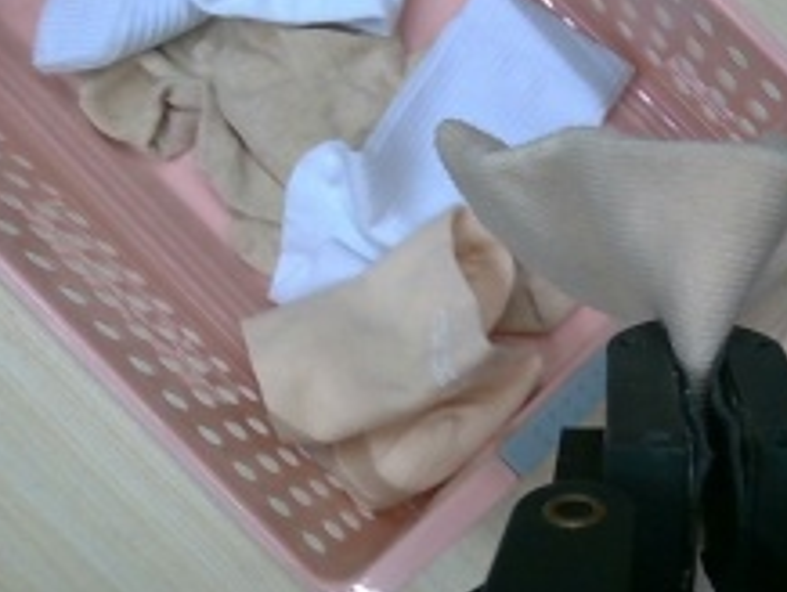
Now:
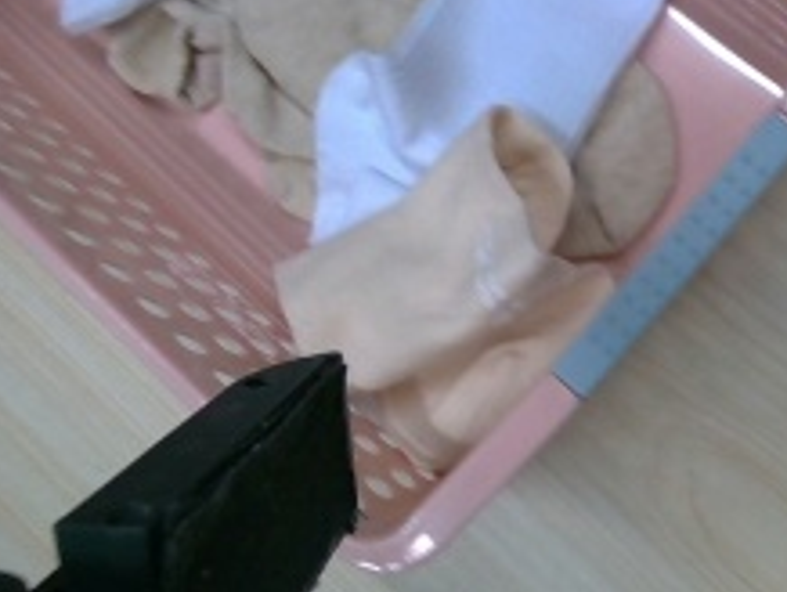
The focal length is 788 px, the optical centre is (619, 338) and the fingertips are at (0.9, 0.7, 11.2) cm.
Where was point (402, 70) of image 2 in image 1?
[375, 163]
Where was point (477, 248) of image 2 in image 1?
[433, 331]
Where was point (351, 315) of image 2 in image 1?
[315, 376]
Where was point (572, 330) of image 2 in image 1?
[505, 402]
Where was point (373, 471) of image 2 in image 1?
[327, 514]
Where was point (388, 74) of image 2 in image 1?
[363, 167]
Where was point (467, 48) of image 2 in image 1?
[431, 143]
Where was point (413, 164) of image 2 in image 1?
[375, 242]
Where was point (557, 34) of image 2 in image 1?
[511, 141]
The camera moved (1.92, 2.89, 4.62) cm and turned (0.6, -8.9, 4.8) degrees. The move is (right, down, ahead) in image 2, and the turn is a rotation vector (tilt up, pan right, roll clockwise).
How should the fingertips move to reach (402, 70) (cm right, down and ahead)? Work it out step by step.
Same point in image 1: (375, 163)
Lens distortion: small
Without the rotation = (375, 163) rotated by (-0.6, 8.9, -4.8) degrees = (491, 193)
Shift in y = 193 − 70 = 123 px
Pixels from centre = 193 − 338 = -145 px
Depth = (focal length × move down − pixels from centre × move ahead) ÷ shift = (788 × 2.89 − (-145) × 4.62) ÷ 123 = (2277.32 − (-669.9)) ÷ 123 = 2947.22 ÷ 123 = 24.0 cm
Right of the camera = (x − centre x) × depth ÷ focal length = (402 − 619) × 24.0 ÷ 788 = -6.6 cm
Down from the camera = (y − centre y) × depth ÷ focal length = (70 − 338) × 24.0 ÷ 788 = -8.2 cm
From the fingertips = (right, down, depth) − fingertips = (-6.6, -8.2, 24.0) − (0.9, 0.7, 11.2) = (-7.5, -8.9, 12.8) cm
Between the fingers? no
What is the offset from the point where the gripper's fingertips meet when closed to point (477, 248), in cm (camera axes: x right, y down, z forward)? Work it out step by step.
Same point in image 1: (433, 331)
Lens distortion: small
Without the rotation = (433, 331) rotated by (-0.6, 8.9, -4.8) degrees = (559, 349)
Shift in y = 349 − 248 = 101 px
Pixels from centre = 349 − 338 = 11 px
Depth = (focal length × move down − pixels from centre × move ahead) ÷ shift = (788 × 2.89 − 11 × 4.62) ÷ 101 = (2277.32 − 50.82) ÷ 101 = 2226.5 ÷ 101 = 22.0 cm
Right of the camera = (x − centre x) × depth ÷ focal length = (477 − 619) × 22.0 ÷ 788 = -4.0 cm
Down from the camera = (y − centre y) × depth ÷ focal length = (248 − 338) × 22.0 ÷ 788 = -2.5 cm
From the fingertips = (right, down, depth) − fingertips = (-4.0, -2.5, 22.0) − (0.9, 0.7, 11.2) = (-4.9, -3.2, 10.8) cm
Between the fingers? no
